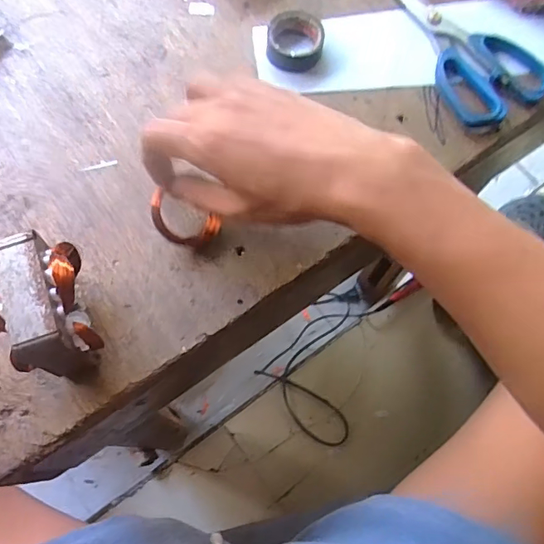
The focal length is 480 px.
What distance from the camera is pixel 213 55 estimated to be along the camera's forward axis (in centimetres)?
42.2

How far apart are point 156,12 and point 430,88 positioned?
0.246 m

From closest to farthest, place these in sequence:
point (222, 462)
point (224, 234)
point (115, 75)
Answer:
point (224, 234) → point (115, 75) → point (222, 462)

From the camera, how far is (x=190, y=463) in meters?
0.750

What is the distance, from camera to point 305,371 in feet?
2.709

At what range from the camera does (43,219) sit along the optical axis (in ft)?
1.168

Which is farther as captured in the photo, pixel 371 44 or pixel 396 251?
pixel 371 44

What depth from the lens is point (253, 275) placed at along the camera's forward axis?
0.349m

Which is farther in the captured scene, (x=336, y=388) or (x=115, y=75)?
(x=336, y=388)

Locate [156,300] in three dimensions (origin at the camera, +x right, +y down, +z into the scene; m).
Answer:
(-0.083, 0.021, 0.335)

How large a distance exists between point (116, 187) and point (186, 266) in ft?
0.286

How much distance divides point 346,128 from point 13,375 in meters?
0.267

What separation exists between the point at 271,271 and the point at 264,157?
0.105 m

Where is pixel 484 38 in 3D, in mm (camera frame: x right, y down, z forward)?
(178, -195, 434)

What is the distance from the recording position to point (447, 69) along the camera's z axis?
41.7 centimetres

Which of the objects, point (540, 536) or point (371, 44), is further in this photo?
point (371, 44)

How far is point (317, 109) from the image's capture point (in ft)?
0.928

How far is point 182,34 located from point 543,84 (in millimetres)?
304

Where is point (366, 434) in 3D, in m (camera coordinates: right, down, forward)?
(0.154, 0.269, 0.774)

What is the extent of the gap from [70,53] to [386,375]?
65.7cm

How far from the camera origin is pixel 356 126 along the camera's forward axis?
0.272 metres

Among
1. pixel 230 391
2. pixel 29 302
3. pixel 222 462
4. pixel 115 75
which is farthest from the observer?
pixel 230 391

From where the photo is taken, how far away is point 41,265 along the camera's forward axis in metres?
0.265
